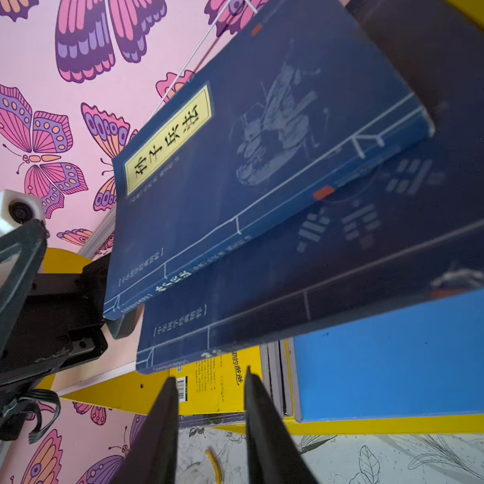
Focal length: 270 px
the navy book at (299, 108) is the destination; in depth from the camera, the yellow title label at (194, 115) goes closer
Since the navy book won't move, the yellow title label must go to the right in the image to meet it.
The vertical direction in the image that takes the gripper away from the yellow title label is down.
